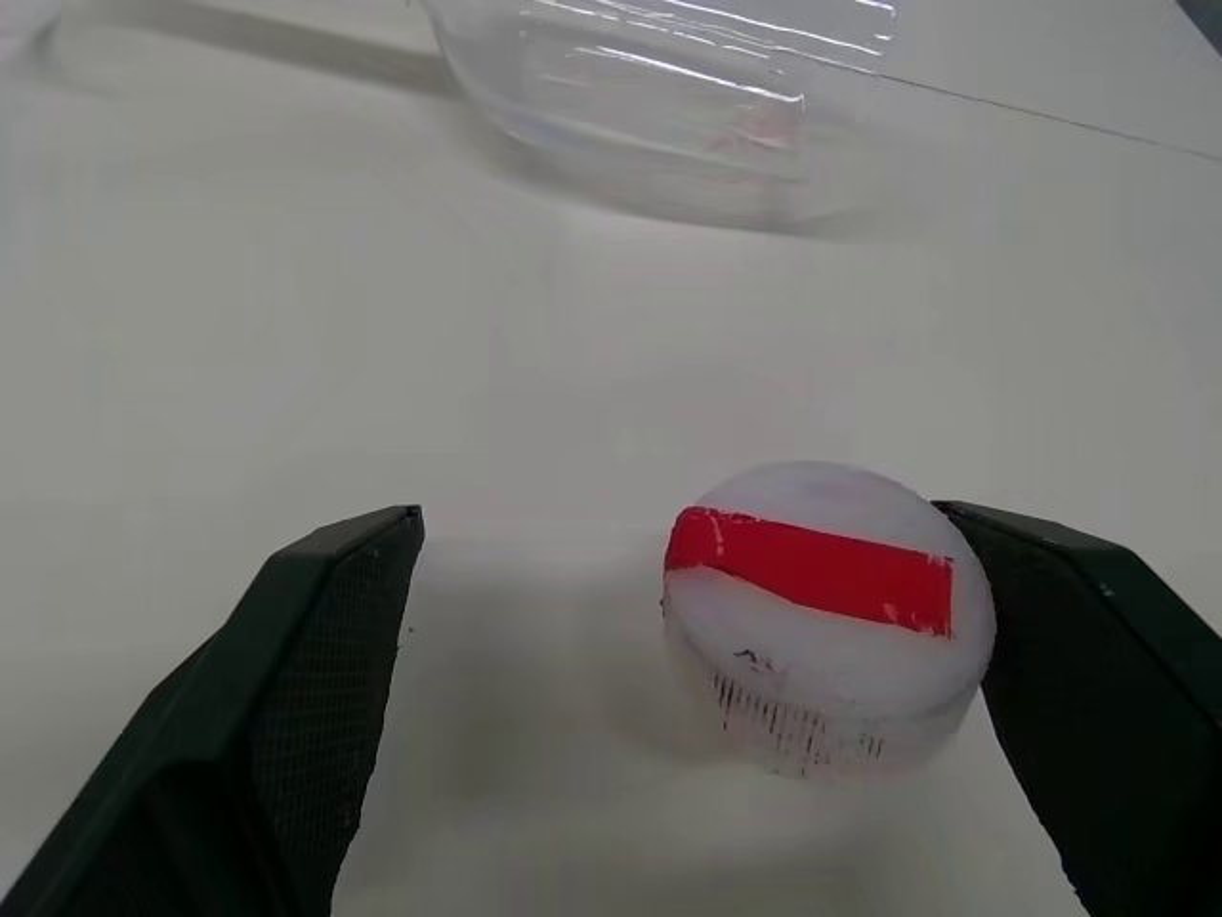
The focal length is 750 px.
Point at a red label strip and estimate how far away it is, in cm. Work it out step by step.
Pixel: (867, 581)
Edges: (671, 538), (949, 598)
Size in pixels = √((949 − 671)² + (598 − 538)²) = 284 px
True size ≈ 3.0 cm
Distance = focal length × true size / size in pixels = 750 × 3.0 / 284 = 7.9 cm
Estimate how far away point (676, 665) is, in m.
0.086
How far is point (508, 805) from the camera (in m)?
0.088
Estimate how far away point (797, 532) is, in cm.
8.2
